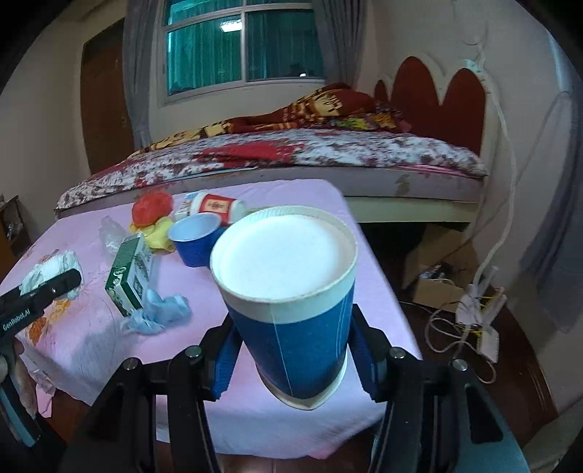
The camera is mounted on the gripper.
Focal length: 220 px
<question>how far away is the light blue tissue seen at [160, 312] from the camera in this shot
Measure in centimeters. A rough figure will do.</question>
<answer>19 cm</answer>
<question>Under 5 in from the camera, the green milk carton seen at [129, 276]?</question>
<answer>No</answer>
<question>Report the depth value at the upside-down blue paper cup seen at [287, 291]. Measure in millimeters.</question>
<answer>68 mm</answer>
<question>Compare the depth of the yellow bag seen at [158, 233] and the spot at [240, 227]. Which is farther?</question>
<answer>The yellow bag seen at [158, 233]</answer>
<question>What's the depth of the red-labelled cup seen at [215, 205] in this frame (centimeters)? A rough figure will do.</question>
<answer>34 cm</answer>
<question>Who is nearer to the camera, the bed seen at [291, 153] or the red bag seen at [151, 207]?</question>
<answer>The red bag</answer>
